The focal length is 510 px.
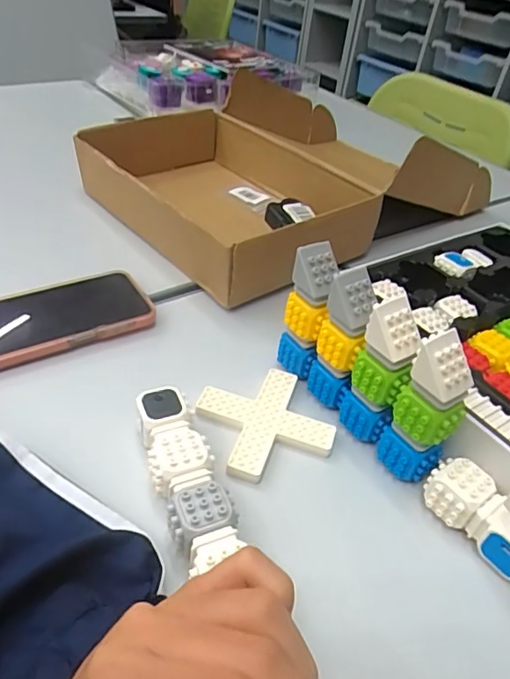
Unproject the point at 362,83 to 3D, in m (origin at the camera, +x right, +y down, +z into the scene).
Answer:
(0.441, -1.048, 2.079)

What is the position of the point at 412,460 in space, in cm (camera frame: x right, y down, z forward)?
(10.4, 8.0, 33.2)

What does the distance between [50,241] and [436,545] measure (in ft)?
3.457

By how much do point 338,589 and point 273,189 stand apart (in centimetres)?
51.5

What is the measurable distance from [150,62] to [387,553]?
955mm

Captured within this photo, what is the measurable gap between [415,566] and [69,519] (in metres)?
0.203

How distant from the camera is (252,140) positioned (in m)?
0.660

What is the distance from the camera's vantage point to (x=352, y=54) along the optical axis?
2073 millimetres

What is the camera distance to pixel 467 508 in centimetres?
30.8

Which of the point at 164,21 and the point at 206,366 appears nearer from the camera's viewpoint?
the point at 206,366

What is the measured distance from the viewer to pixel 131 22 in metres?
1.567

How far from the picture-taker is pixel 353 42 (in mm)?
2068

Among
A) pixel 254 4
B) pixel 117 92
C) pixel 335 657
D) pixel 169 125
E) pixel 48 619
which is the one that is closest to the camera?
pixel 48 619

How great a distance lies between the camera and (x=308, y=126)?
2.724ft

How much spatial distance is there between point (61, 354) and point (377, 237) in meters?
0.396

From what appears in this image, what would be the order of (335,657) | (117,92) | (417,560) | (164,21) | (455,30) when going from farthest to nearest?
(455,30), (164,21), (117,92), (417,560), (335,657)

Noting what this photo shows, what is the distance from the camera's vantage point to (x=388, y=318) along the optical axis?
0.318 m

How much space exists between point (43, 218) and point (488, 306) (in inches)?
35.98

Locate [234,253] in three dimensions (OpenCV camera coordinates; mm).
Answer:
(-17, -72, 425)

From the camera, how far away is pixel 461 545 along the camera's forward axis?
317 millimetres

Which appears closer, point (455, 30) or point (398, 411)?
point (398, 411)

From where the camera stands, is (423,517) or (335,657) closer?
(335,657)

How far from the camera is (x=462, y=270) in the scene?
477mm
